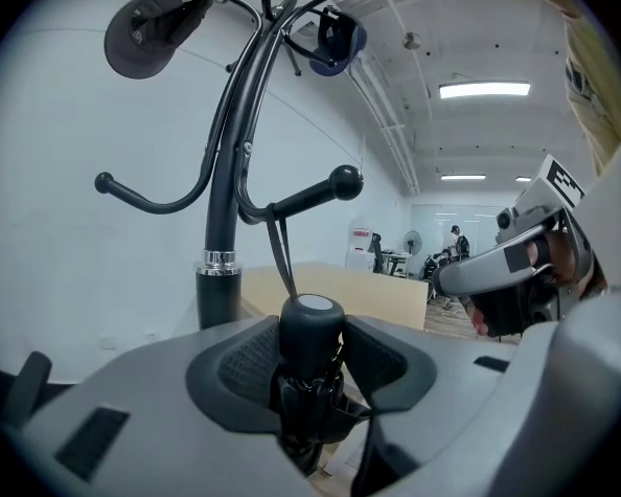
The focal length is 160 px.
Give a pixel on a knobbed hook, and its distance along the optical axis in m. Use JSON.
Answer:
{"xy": [345, 182], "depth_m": 0.085}

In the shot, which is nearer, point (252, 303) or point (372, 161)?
point (252, 303)

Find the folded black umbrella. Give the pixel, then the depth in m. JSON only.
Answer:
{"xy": [312, 314], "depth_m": 0.087}

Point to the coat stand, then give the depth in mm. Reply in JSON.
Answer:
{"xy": [223, 216], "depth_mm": 141}

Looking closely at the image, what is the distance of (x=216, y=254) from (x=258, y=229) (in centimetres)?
104.2

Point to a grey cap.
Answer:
[150,31]

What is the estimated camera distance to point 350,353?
0.085 metres

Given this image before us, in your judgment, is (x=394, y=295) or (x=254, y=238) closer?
(x=394, y=295)

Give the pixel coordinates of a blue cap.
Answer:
[338,38]

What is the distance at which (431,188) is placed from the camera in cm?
460.3

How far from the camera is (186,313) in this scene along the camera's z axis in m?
0.781

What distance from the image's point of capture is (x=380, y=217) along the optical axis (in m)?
3.291

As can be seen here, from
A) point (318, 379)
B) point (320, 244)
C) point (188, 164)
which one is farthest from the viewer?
point (320, 244)

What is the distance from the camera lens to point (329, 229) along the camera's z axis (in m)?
1.872

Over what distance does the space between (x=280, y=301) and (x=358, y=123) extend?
297.8 cm

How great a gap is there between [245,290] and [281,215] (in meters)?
0.699

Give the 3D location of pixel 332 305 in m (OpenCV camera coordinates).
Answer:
(0.014, 0.036, 0.097)

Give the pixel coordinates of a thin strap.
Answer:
(281, 251)

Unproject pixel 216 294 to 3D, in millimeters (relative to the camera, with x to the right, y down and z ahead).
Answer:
(-89, 45, 136)

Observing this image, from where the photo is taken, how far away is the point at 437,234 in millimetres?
4502

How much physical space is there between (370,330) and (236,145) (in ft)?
0.635

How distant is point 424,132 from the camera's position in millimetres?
2953

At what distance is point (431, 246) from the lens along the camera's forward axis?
4620mm
